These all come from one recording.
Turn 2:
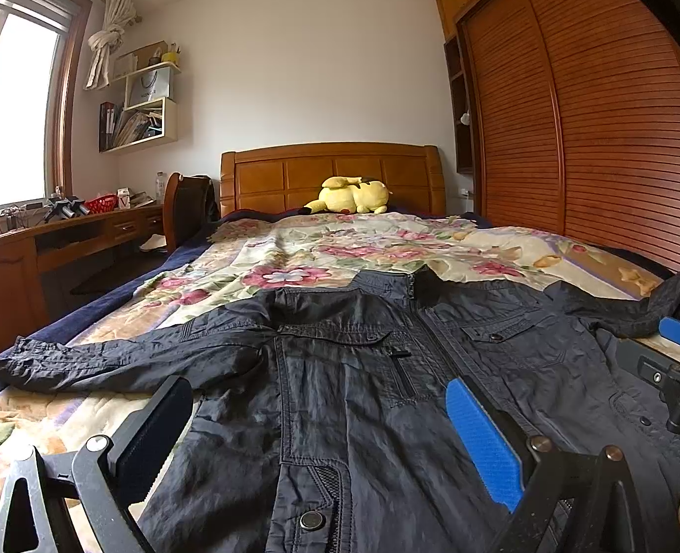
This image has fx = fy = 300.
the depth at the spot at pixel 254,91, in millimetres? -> It's 1745mm away.
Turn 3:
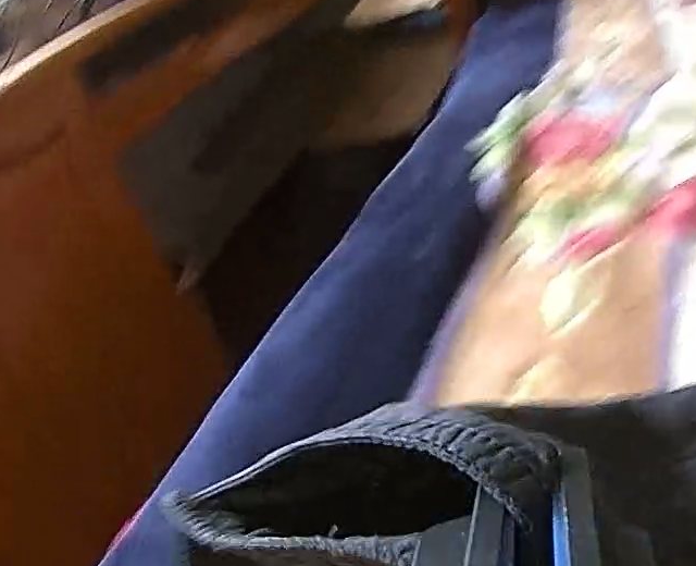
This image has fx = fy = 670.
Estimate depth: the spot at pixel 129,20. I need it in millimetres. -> Around 960mm.
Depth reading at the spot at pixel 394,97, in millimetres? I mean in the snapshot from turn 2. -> Roughly 1849mm.
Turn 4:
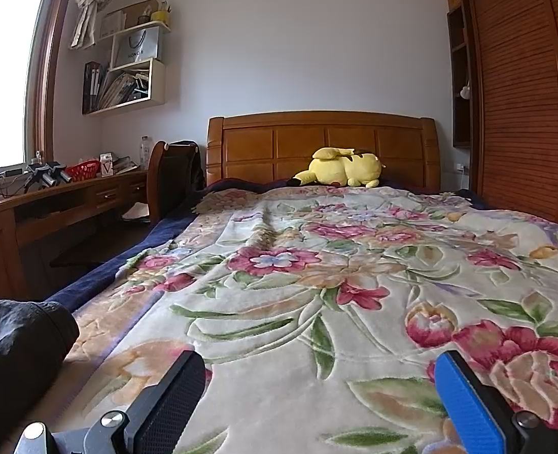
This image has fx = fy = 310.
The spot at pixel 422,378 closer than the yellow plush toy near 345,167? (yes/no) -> yes
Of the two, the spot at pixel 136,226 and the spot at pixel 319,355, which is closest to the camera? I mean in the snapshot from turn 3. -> The spot at pixel 319,355, I think.
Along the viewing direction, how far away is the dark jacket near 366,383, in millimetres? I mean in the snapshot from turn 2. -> It's roughly 298mm from the lens.
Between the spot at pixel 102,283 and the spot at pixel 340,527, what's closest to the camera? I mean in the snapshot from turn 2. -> The spot at pixel 340,527 is in front.
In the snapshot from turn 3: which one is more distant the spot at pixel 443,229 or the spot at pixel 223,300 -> The spot at pixel 223,300.
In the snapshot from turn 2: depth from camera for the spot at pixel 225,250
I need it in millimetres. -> Roughly 1118mm from the viewpoint.
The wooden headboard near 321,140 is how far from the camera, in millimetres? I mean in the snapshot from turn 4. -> 1889mm.
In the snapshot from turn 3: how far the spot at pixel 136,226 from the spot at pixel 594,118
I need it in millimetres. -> That's roughly 640mm.
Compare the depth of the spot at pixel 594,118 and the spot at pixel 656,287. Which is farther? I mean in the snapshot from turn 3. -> That's the spot at pixel 594,118.
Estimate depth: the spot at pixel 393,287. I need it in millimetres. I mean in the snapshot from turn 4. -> Maybe 522mm.
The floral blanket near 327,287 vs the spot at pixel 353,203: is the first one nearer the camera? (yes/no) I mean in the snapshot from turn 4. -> yes
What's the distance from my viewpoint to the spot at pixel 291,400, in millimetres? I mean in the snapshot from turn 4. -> 287mm, roughly.
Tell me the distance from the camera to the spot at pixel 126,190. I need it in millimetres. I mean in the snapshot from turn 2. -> 1451mm from the camera.
